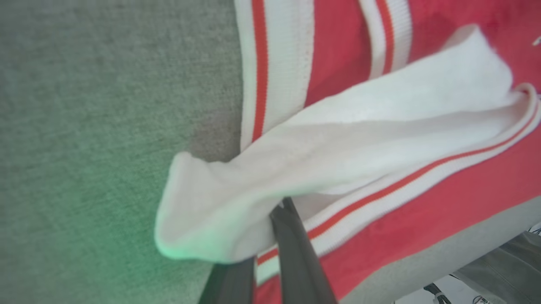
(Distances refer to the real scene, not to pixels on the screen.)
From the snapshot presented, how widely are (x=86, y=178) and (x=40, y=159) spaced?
1.1 centimetres

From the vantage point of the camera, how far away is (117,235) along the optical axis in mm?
66

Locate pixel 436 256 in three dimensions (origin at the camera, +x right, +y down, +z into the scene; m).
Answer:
(0.145, 0.084, 0.175)

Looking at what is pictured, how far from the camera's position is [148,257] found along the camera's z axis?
7.4 centimetres

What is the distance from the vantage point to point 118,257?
69mm

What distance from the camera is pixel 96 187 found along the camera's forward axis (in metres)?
0.058

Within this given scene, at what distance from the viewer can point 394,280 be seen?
0.165 meters

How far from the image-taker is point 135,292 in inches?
3.03

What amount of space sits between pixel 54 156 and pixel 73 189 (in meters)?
0.010

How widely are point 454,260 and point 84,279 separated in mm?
285

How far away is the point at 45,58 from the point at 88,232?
0.162 feet

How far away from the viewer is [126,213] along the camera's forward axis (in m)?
0.065

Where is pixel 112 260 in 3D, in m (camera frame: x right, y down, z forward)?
(-0.054, 0.034, 0.068)

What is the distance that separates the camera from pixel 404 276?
169 millimetres

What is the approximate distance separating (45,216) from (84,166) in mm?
19

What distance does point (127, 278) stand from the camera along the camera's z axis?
0.073 metres

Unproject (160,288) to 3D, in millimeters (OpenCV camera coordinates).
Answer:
(-44, 51, 81)
